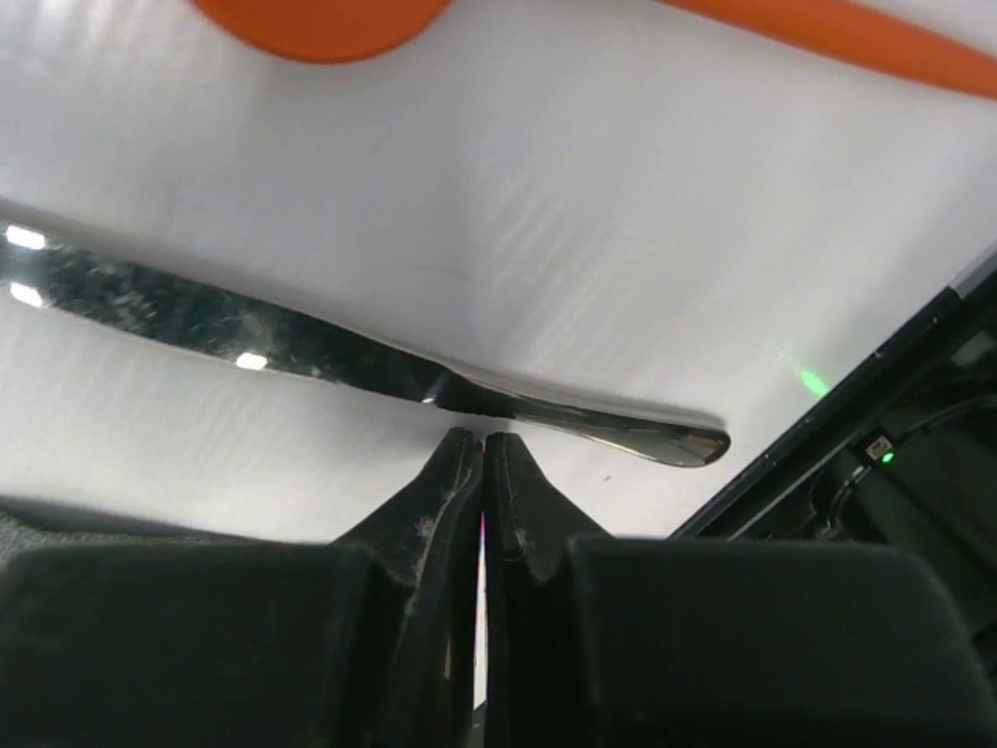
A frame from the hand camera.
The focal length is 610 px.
The remaining forward travel before the fingers are even with the orange rod near [849, 31] is 3.0 cm.
The left/right displacement of the orange rod near [849, 31] relative to the tool tip is 6.4 cm to the right.
Compared with the fingertips, the shiny metal utensil sits off to the side by 6.8 cm to the left.
